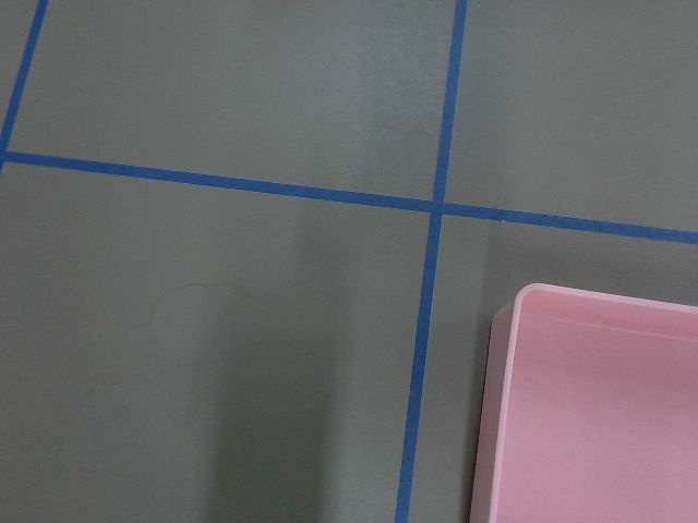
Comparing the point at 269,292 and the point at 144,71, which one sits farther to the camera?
the point at 144,71

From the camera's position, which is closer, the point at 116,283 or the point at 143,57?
the point at 116,283

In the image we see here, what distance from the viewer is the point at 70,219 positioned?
17.81 inches

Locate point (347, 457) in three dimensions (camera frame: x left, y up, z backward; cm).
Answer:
(0.2, -16.0, -40.8)

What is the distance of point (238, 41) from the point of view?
473 mm

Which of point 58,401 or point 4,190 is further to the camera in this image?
point 4,190

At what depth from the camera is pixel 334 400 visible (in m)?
0.416

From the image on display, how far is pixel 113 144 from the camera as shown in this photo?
0.462 meters

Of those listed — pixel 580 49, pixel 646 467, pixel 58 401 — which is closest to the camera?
pixel 646 467

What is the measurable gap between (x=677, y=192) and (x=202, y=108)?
426 mm

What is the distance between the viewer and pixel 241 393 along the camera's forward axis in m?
0.420

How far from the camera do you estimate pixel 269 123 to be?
18.05 inches

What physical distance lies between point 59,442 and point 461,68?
0.477 metres

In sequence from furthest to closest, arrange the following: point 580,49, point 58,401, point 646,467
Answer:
point 580,49
point 58,401
point 646,467

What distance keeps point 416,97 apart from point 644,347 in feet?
0.938

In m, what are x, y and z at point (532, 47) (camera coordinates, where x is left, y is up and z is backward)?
(-0.166, 0.194, -0.458)

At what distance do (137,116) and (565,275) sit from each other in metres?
0.406

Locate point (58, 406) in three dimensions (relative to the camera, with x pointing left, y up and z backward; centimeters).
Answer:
(24.7, -12.5, -42.6)

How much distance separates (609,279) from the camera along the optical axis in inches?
16.60

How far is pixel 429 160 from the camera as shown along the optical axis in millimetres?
446

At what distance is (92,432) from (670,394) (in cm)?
47.3

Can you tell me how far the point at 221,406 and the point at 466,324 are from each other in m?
0.215

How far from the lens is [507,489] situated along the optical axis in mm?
395
